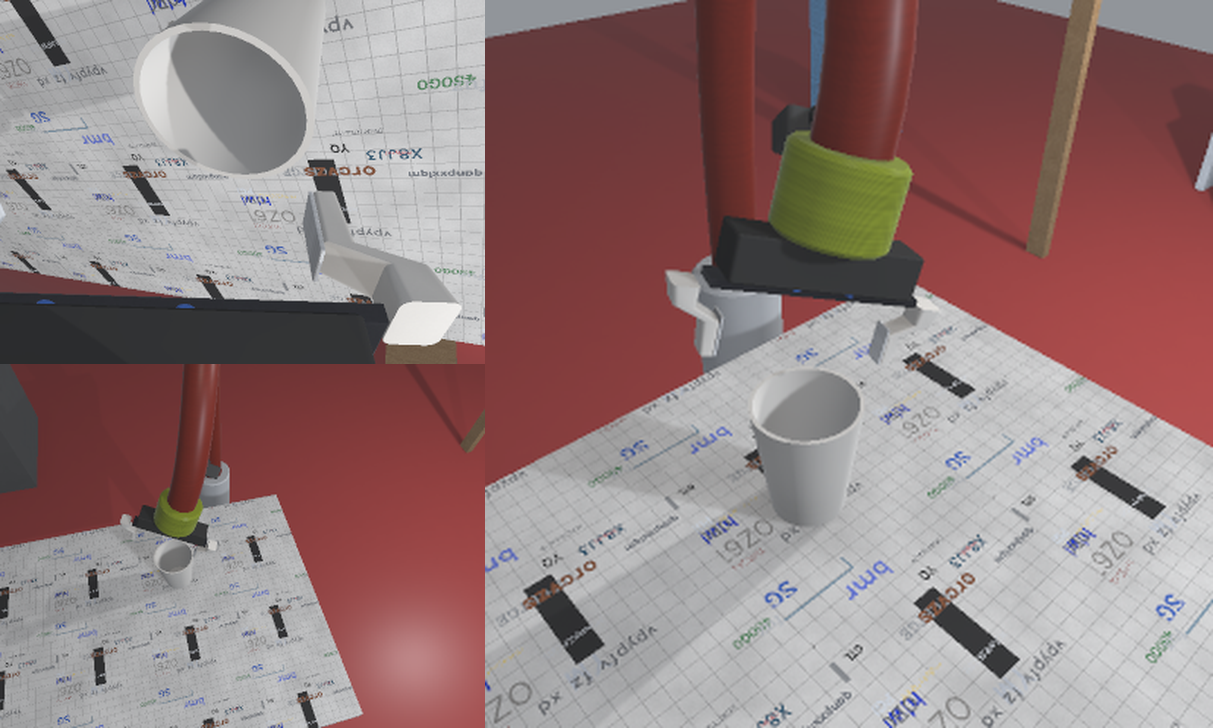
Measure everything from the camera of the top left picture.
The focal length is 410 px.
<question>Which is farther away in this picture, the cup @ (234, 81) or the surface at (245, 237)?</question>
<answer>surface at (245, 237)</answer>
<question>Which is farther away in this picture, the surface at (375, 16) or the surface at (453, 237)?</question>
<answer>surface at (453, 237)</answer>
<question>Which is farther away in this picture, the surface at (21, 206) or the surface at (442, 19)?</question>
<answer>surface at (21, 206)</answer>
<question>Which is farther away in this picture, the surface at (53, 216) or the surface at (362, 11)?</question>
<answer>surface at (53, 216)</answer>
<question>Estimate, in the real 3D scene, the distance from the surface at (21, 206) to the surface at (442, 19). Report lengths in cm.</question>
<answer>51.3</answer>
